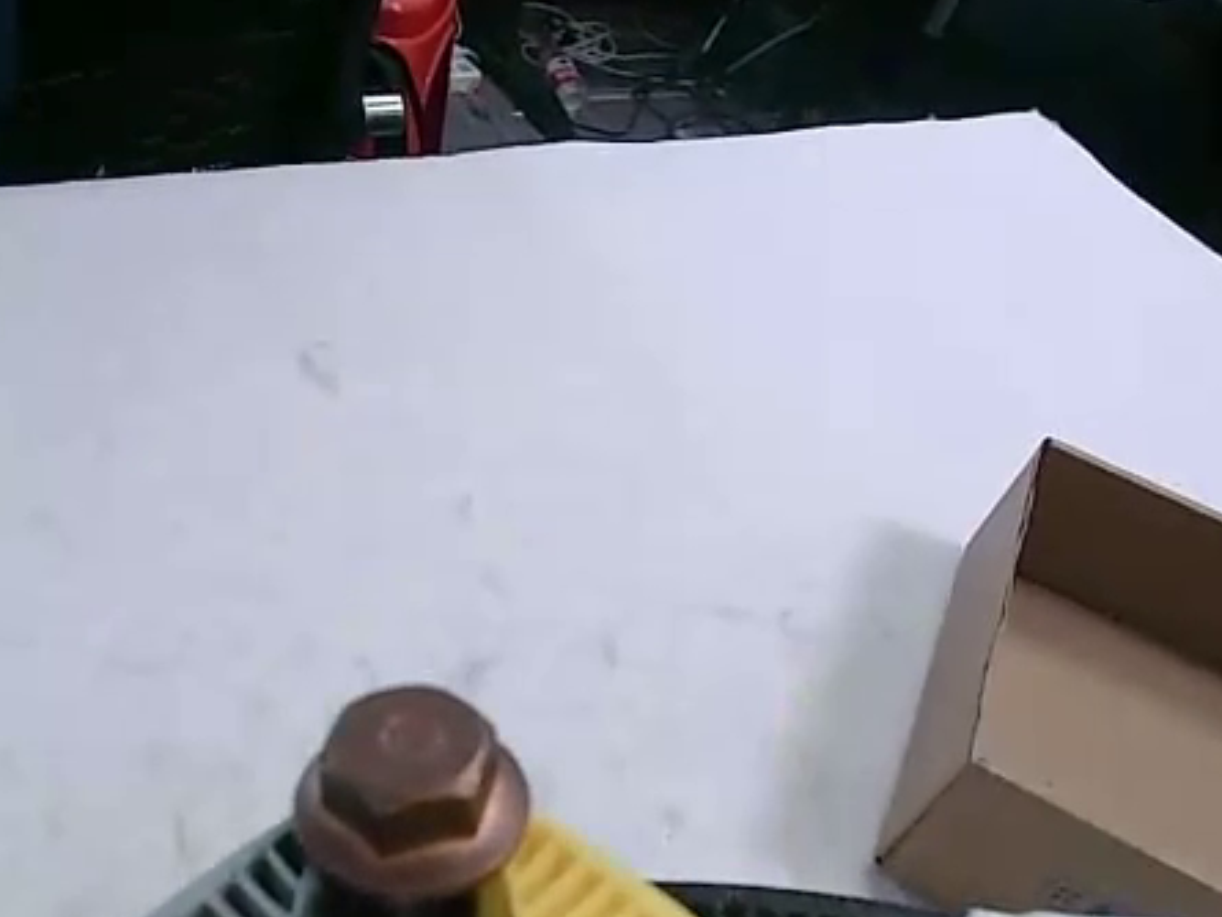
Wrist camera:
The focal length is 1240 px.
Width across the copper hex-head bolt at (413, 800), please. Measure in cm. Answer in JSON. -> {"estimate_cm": 2.0}
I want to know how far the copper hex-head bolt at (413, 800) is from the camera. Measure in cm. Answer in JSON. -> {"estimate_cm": 11.2}
